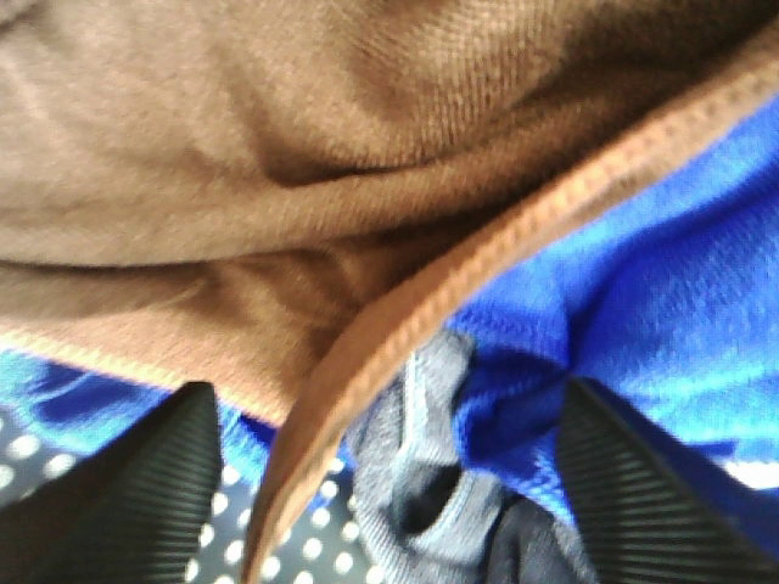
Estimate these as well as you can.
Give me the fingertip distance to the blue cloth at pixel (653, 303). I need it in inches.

2.5 in.

